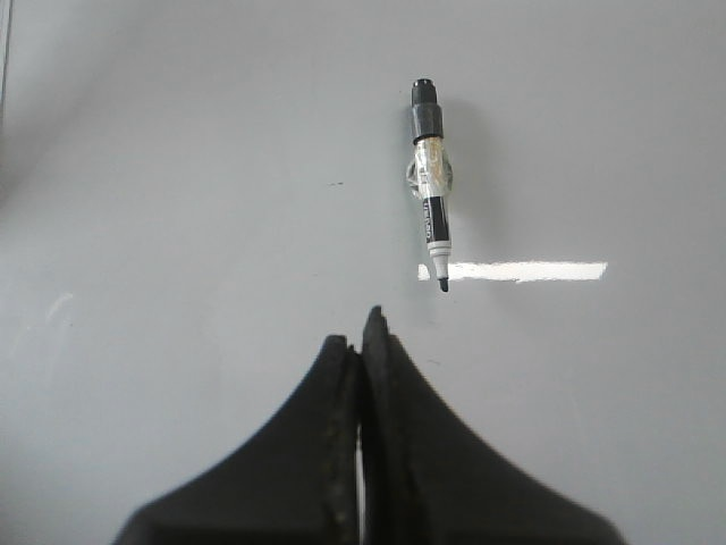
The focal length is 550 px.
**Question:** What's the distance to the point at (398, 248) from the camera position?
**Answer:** 36.6 cm from the camera.

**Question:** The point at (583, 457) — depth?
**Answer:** Depth: 34.4 cm.

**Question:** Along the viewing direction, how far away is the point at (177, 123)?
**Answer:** Roughly 38.1 cm from the viewpoint.

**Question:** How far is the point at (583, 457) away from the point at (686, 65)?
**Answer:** About 26.5 cm.

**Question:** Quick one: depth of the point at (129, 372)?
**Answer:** Looks like 35.8 cm.

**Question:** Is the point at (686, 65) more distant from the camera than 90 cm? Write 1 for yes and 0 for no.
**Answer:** 0

